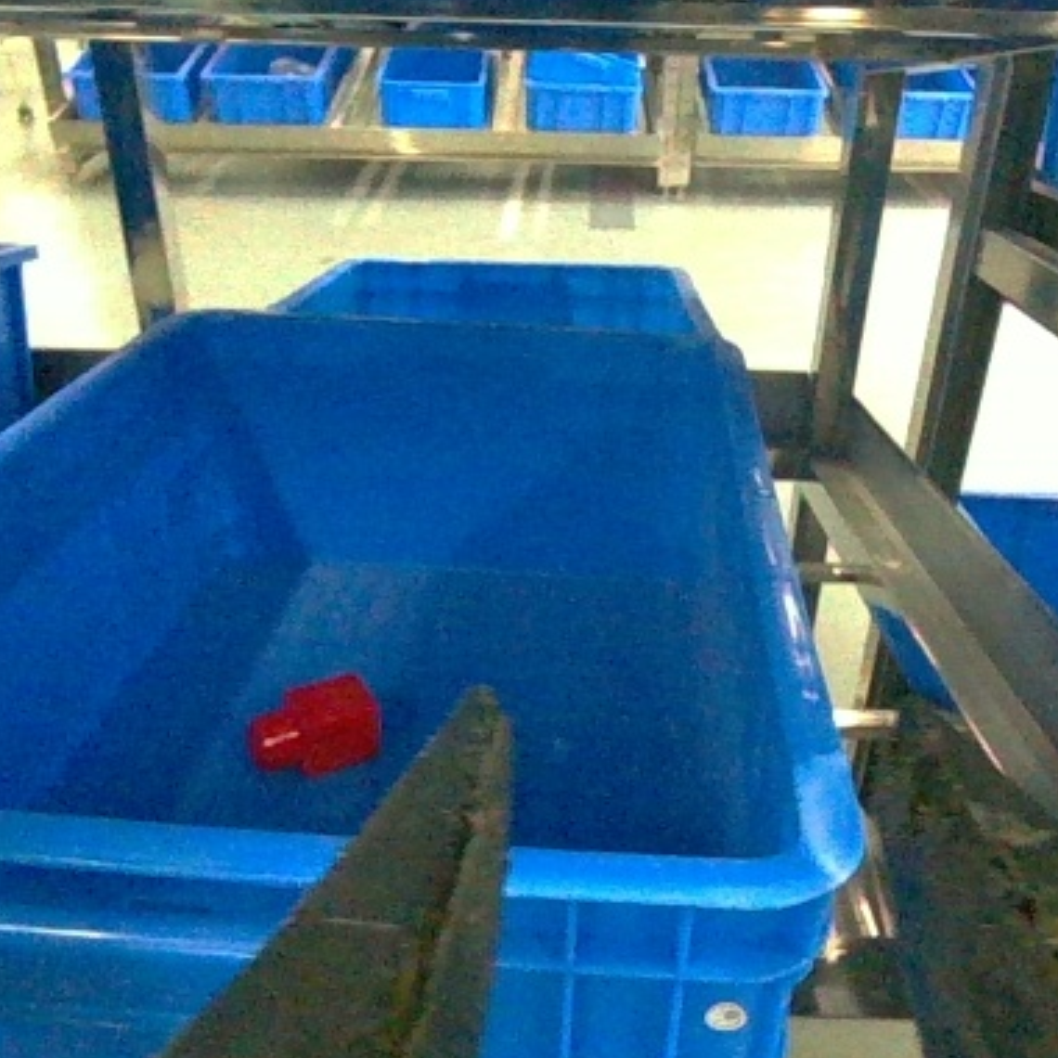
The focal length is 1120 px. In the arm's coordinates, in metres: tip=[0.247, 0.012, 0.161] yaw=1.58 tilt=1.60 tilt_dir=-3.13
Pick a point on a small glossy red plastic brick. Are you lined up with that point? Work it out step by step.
Small glossy red plastic brick: at (324, 730)
Going straight down, the gripper lands: below the image
Gap right in the image: about -0.128 m
Gap up in the image: about 0.321 m
Image right, in the arm's axes = (cos(yaw), sin(yaw)) = (cos(1.58), sin(1.58)) = (-0.009, 1.000)
Image up, in the arm's axes = (-sin(yaw), cos(yaw)) = (-1.000, -0.009)
Move = gap right * image right + gap up * image up = -0.128 * (-0.009, 1.000) + 0.321 * (-1.000, -0.009) = (-0.320, -0.131) m
New position = tip + move = (0.247, 0.012) + (-0.320, -0.131) = (-0.073, -0.119) m
Distance to move = sqrt((-0.320)^2 + (-0.131)^2) = 0.346 m
Lined up (within 0.02 m)? 0.346 >= 0.02, so no
